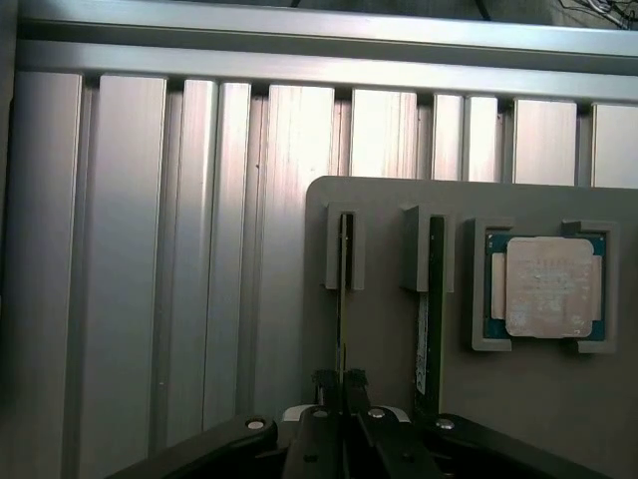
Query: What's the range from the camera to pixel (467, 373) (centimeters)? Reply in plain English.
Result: Pixel (467, 373) appears at a camera distance of 17.8 cm.
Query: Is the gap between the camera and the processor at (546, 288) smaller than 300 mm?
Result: yes
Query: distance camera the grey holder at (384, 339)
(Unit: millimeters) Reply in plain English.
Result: From the lens, the grey holder at (384, 339) is about 178 mm away.
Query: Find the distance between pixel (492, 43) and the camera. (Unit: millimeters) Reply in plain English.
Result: The distance between the lens and pixel (492, 43) is 191 mm.
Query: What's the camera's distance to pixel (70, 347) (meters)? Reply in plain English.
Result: The range from the camera to pixel (70, 347) is 0.180 m.
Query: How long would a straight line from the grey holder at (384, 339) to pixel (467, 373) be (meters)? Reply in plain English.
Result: Pixel (467, 373) lies at a distance from the grey holder at (384, 339) of about 0.041 m.
